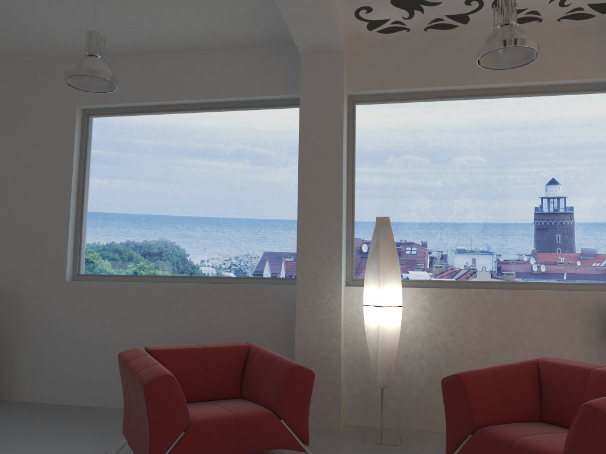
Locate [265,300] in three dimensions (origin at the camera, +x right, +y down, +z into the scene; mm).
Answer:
(-346, 673, 4832)

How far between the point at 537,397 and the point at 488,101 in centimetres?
260

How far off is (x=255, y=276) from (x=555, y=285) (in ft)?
8.69

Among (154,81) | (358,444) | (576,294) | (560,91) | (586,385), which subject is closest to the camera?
(586,385)

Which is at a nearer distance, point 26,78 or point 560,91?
point 560,91

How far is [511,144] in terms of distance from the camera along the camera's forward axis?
15.3 ft

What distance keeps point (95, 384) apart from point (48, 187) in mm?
2049

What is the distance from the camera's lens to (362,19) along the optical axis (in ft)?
14.8

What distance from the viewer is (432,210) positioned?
15.6ft

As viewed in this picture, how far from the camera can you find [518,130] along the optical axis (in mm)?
4669

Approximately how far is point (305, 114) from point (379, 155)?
79cm

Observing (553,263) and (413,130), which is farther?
(413,130)

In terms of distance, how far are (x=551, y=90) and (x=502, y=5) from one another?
1533 millimetres

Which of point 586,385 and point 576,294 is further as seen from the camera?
point 576,294

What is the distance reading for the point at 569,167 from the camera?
14.9ft

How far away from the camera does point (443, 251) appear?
4689mm

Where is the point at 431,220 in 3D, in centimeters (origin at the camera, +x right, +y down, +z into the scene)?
(116, -6, 474)

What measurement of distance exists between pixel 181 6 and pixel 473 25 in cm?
252

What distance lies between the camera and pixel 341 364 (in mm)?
4485

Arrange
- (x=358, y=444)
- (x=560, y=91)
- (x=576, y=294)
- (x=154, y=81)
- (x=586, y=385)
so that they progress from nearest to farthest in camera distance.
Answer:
1. (x=586, y=385)
2. (x=358, y=444)
3. (x=576, y=294)
4. (x=560, y=91)
5. (x=154, y=81)

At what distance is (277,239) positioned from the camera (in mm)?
5001

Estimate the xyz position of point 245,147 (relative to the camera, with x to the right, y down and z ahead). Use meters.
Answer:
(-0.56, -0.78, 5.16)

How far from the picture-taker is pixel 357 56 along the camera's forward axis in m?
4.90
